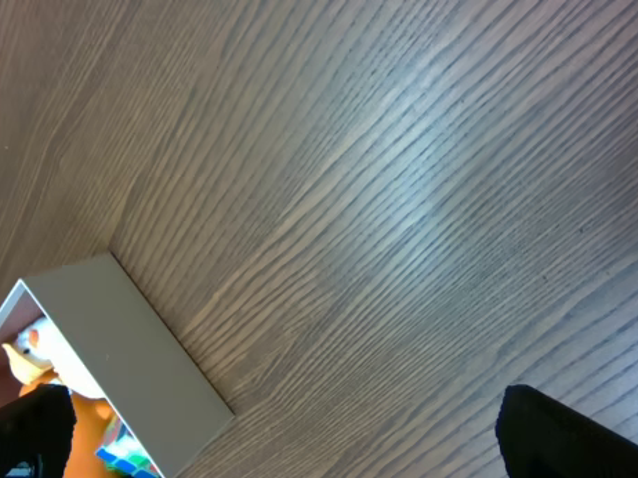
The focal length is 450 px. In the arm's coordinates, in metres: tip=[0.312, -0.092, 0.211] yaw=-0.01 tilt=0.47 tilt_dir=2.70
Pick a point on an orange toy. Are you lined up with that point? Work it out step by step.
Orange toy: pixel (87, 477)
Spot straight below the gripper: (424, 228)
Offset right in the picture: about -0.272 m
Offset up in the picture: about -0.248 m
Picture right, in the arm's axes = (cos(yaw), sin(yaw)) = (cos(-0.01), sin(-0.01)) = (1.000, -0.010)
Picture up, in the arm's axes = (-sin(yaw), cos(yaw)) = (0.010, 1.000)
Move = offset right * picture right + offset up * picture up = -0.272 * (1.000, -0.010) + (-0.248) * (0.010, 1.000) = (-0.274, -0.245) m
Goal = tip + move = (0.312, -0.092) + (-0.274, -0.245) = (0.038, -0.337) m
Length of the move = sqrt((-0.274)^2 + (-0.245)^2) = 0.368 m
Lined up (within 0.02 m)? 0.368 >= 0.02, so no
